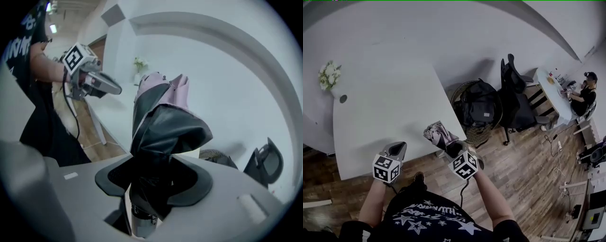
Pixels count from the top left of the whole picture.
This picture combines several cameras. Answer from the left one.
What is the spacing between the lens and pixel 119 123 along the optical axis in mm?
278

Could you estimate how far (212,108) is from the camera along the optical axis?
48.0cm

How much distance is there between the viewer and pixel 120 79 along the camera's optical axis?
770mm

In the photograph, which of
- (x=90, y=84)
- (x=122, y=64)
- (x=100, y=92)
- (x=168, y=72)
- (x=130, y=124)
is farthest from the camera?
(x=122, y=64)

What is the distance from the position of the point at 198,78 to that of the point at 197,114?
0.995ft

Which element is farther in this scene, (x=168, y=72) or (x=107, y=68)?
(x=107, y=68)

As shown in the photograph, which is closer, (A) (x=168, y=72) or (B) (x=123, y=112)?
(B) (x=123, y=112)

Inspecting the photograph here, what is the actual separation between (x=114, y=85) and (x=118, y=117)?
6.07 inches

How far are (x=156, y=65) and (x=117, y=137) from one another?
0.706 metres

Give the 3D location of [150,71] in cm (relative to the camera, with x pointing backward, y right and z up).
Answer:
(-65.0, -1.8, 49.3)

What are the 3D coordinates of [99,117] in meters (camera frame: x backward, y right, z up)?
(-0.264, -0.223, 0.010)

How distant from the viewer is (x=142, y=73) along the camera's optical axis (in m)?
0.703

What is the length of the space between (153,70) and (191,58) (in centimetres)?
35.9

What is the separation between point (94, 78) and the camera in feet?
0.478

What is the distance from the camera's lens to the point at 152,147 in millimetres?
88

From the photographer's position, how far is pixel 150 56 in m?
0.570

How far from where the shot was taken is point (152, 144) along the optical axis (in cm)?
8.8
